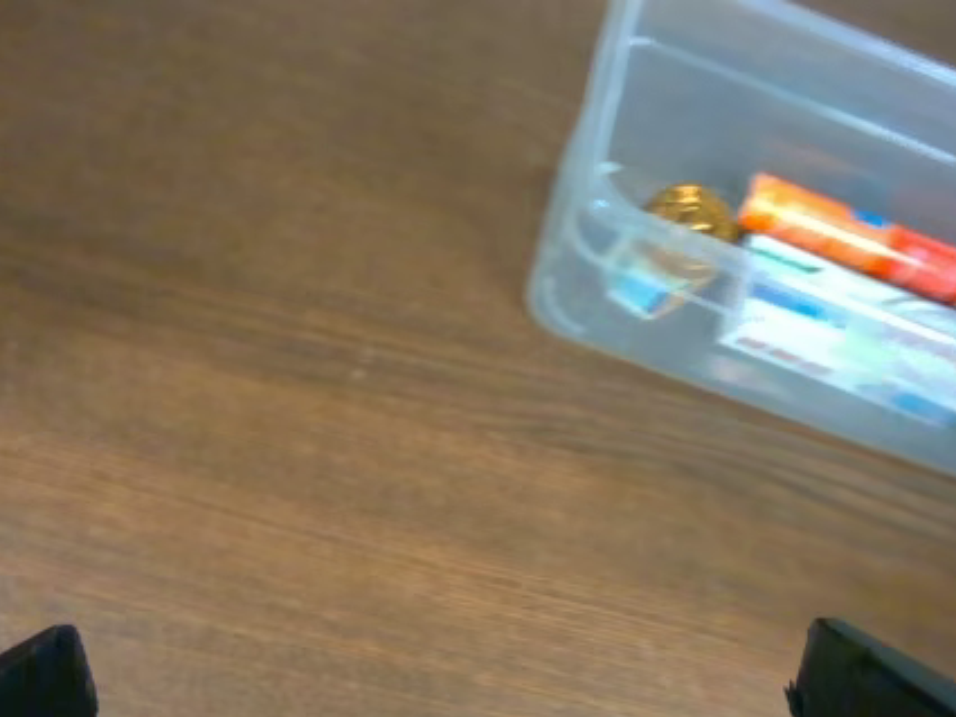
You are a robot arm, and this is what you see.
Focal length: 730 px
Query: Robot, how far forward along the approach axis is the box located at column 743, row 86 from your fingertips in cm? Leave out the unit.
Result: 28.1
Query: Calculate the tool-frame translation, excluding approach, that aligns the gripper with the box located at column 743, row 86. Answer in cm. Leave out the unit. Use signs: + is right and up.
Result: (12.9, 5.8)
